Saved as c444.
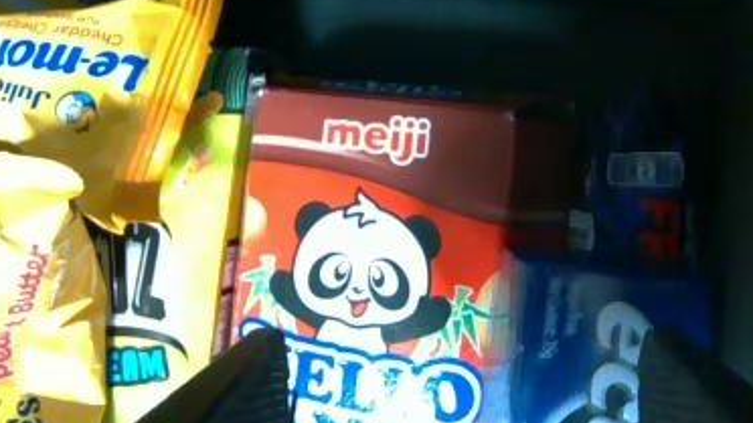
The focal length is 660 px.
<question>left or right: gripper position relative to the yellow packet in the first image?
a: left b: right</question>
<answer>b</answer>
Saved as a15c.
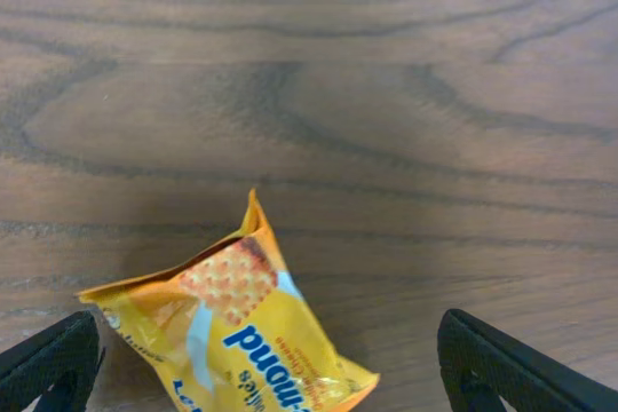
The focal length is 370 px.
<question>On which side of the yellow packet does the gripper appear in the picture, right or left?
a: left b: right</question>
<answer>b</answer>
